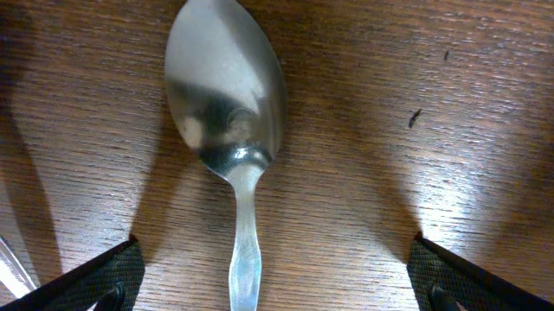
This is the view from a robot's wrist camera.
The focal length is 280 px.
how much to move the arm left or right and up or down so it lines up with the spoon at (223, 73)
That's 1.2cm left and 6.1cm up.

